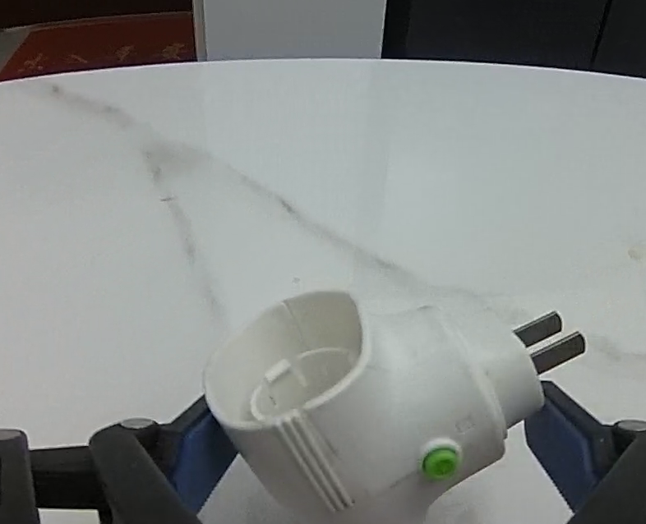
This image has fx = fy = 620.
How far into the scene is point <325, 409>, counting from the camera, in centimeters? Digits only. 10.9
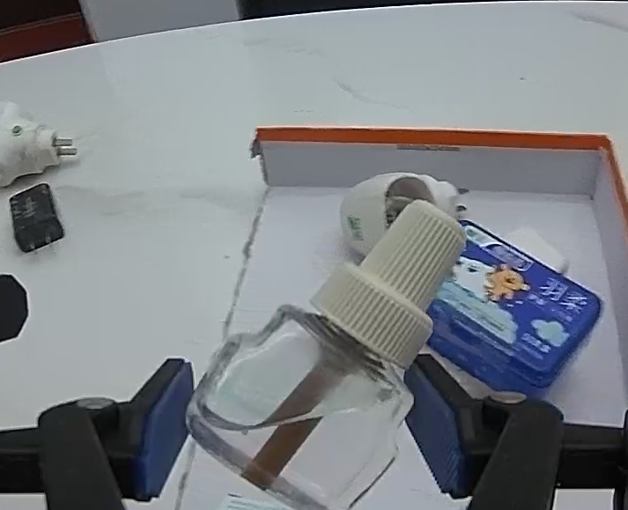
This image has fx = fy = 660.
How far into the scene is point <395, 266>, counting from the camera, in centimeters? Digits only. 13.3
